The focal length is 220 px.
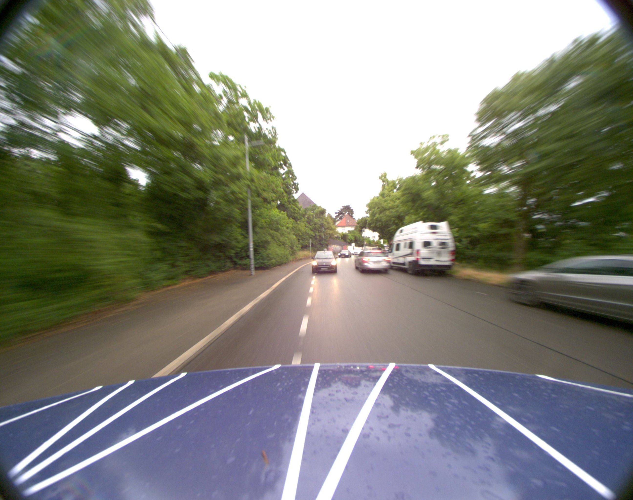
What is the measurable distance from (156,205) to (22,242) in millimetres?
6186

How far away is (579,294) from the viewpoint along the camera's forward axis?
451 cm

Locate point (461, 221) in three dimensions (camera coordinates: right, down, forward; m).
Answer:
(9.20, -1.98, 14.24)

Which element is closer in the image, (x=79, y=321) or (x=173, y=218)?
(x=79, y=321)

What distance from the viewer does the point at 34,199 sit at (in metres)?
5.81

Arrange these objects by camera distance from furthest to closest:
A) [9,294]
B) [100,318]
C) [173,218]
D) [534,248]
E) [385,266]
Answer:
[534,248] → [385,266] → [173,218] → [100,318] → [9,294]

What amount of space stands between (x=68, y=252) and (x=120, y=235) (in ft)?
4.81

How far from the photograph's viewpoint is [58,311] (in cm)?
498

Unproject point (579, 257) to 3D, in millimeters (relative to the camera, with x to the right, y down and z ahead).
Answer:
(12686, 233, 10762)

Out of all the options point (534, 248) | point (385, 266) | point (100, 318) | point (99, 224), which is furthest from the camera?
point (534, 248)

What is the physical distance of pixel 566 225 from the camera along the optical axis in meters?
12.5

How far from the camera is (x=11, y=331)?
3672 millimetres

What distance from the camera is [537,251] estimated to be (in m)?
14.7

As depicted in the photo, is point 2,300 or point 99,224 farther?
point 99,224

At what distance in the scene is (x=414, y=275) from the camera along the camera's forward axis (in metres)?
13.0

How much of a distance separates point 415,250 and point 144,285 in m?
12.7

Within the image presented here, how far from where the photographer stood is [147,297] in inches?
315

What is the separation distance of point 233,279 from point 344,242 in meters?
50.1

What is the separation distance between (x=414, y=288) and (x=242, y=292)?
678cm

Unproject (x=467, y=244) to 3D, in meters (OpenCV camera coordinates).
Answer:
(15.78, -0.82, 23.50)

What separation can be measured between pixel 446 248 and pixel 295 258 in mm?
17561

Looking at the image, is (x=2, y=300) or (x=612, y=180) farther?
(x=612, y=180)

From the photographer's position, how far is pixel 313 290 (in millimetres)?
9112
